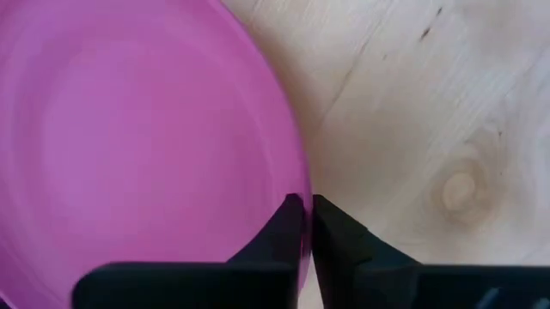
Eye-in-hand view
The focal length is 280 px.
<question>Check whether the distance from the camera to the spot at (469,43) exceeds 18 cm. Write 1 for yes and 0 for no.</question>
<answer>0</answer>
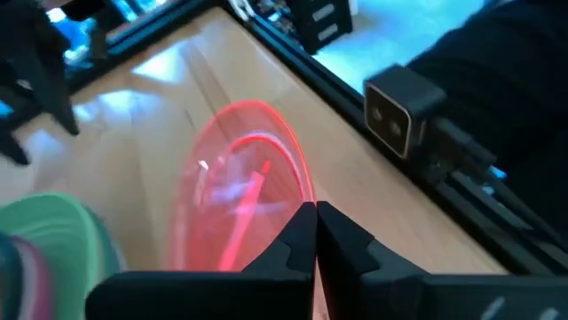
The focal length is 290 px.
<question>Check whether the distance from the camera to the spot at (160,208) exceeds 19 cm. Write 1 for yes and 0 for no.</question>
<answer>1</answer>
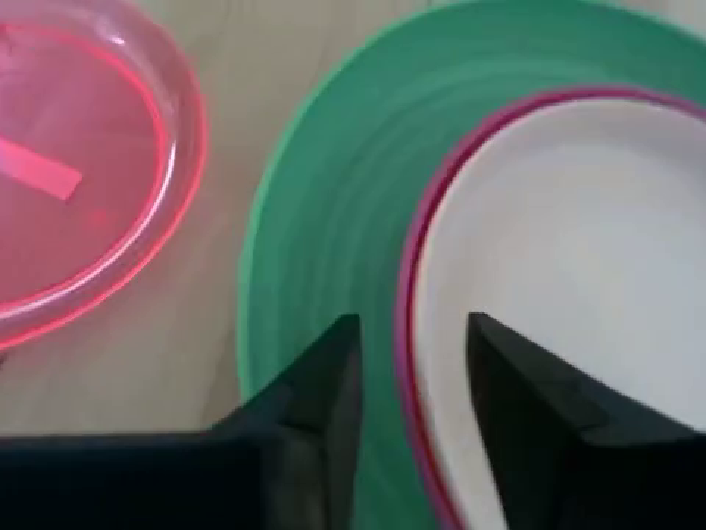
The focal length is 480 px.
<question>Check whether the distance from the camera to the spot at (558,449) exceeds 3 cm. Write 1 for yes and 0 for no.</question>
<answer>1</answer>
